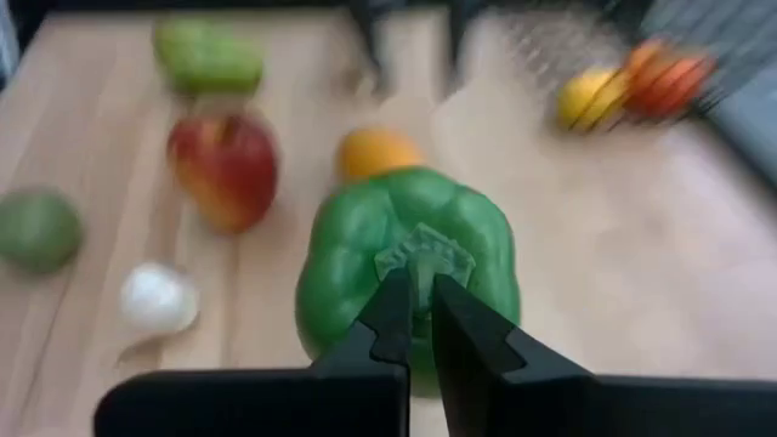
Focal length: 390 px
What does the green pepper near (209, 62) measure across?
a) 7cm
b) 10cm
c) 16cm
a
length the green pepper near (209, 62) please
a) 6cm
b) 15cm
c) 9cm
c
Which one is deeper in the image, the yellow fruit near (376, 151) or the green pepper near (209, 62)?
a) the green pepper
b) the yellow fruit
a
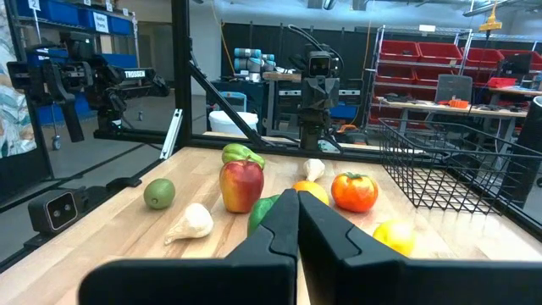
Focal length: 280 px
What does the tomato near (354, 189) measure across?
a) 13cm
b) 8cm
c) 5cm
b
